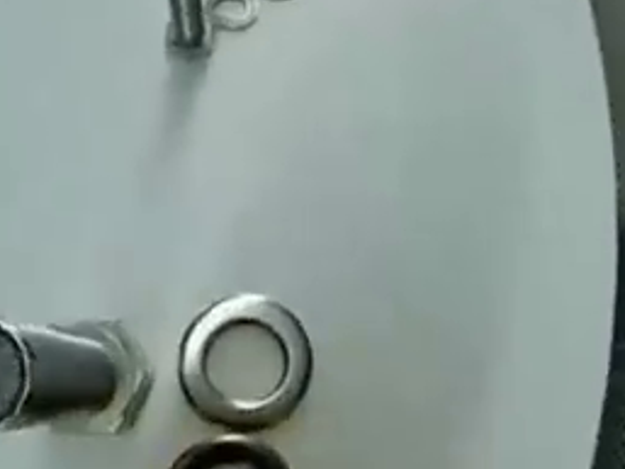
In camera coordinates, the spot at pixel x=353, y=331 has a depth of 15.0 centimetres.
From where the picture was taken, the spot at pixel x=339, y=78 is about 17.3 centimetres away.
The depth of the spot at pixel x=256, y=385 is 14.1 centimetres.
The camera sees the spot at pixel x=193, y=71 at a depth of 16.7 centimetres.
